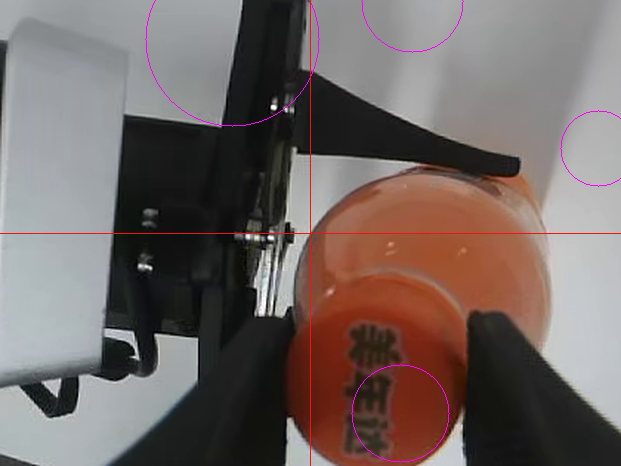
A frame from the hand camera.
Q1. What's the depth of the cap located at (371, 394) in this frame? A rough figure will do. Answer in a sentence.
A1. Along the camera's viewing axis, the cap located at (371, 394) is 12 centimetres out.

